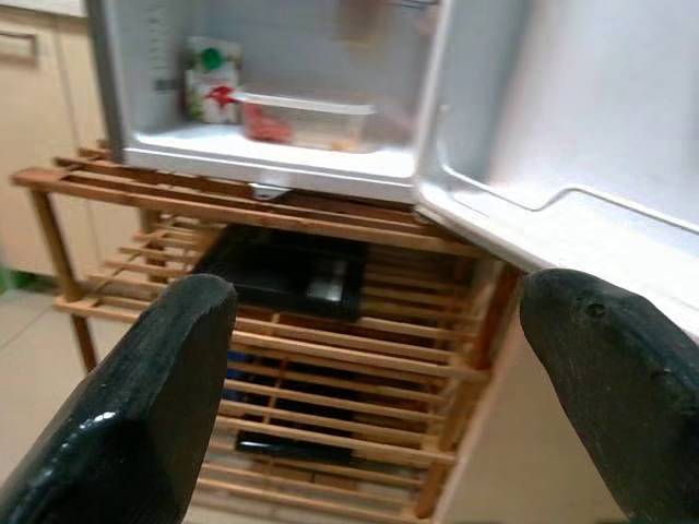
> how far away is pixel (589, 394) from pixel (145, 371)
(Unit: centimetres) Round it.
Approximately 7 cm
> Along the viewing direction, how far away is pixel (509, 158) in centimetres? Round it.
Approximately 38 cm
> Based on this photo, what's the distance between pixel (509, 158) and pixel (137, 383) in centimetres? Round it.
Approximately 37 cm
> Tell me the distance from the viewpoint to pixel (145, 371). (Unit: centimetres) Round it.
Approximately 6 cm
